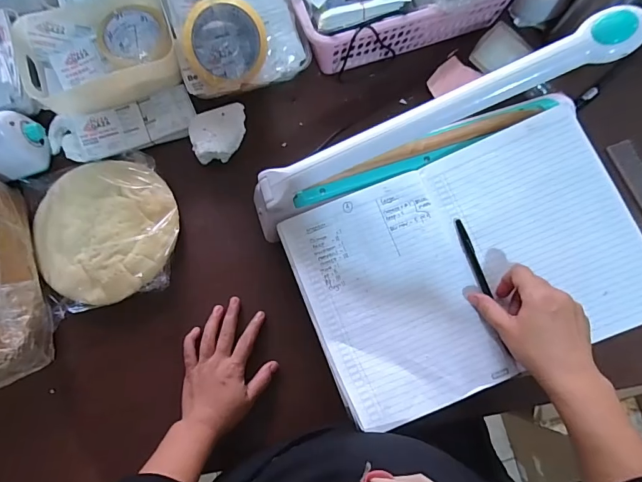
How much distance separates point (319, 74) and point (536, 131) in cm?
30.4

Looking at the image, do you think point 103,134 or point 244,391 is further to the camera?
point 103,134

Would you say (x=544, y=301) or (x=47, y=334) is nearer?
(x=544, y=301)

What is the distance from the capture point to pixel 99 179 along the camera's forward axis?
541 millimetres

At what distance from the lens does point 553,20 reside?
1.951ft

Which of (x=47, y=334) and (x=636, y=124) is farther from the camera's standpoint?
(x=636, y=124)

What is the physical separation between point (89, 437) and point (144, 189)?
320mm

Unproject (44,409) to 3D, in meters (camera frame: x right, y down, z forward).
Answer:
(-0.347, 0.212, 0.501)

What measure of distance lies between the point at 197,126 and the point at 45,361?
35.5 cm

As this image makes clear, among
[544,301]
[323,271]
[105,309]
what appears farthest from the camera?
[105,309]

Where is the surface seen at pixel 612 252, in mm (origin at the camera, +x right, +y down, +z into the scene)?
(309, 12, 439)

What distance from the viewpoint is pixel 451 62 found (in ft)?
1.95

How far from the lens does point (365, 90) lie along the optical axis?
23.19 inches

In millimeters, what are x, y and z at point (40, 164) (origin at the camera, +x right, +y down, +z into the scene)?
(-384, -104, 552)

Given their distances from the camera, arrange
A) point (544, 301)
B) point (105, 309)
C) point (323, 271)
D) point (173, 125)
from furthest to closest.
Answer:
point (173, 125), point (105, 309), point (323, 271), point (544, 301)

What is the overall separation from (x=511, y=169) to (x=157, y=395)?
0.50 metres

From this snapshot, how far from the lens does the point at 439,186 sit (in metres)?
0.47

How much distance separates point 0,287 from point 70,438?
0.670 feet

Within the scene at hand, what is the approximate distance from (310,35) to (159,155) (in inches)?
10.18

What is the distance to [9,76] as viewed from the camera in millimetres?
535

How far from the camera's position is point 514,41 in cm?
57.0

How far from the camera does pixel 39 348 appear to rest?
48.2 centimetres

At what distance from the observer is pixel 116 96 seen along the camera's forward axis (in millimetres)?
547
